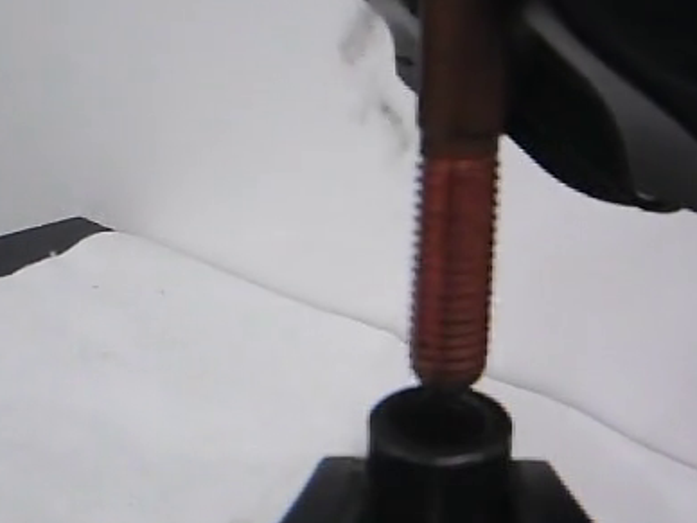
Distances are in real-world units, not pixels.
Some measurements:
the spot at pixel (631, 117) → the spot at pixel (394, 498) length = 2.4 inches.
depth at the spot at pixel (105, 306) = 28.5 inches.
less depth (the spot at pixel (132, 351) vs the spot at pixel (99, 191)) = The spot at pixel (132, 351).
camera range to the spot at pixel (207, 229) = 32.5 inches.
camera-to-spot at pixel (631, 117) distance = 4.8 inches.
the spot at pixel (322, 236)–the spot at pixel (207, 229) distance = 4.5 inches.
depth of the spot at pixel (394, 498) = 4.0 inches.
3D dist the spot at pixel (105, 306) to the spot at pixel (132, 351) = 2.9 inches.
